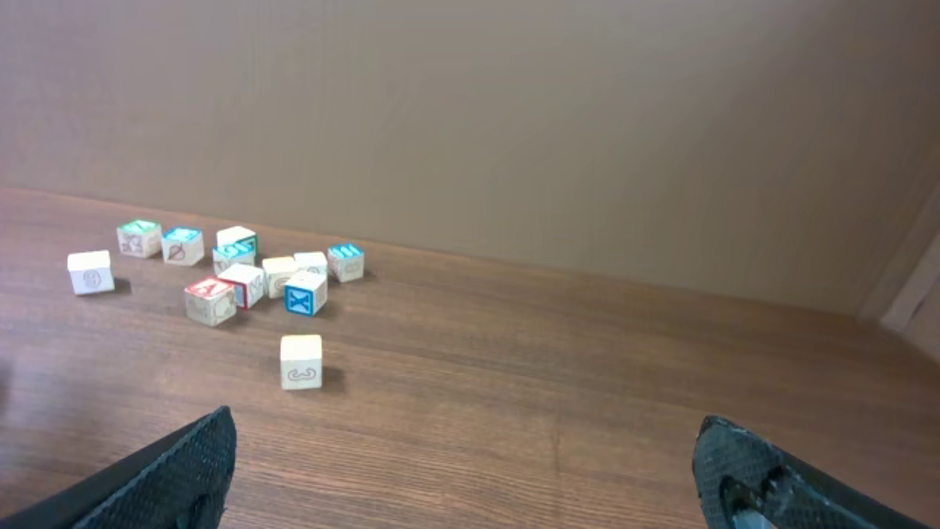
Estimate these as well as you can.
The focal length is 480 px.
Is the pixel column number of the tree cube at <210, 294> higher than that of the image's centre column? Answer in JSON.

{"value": "no"}

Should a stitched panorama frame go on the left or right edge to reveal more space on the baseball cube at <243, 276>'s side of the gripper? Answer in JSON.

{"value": "left"}

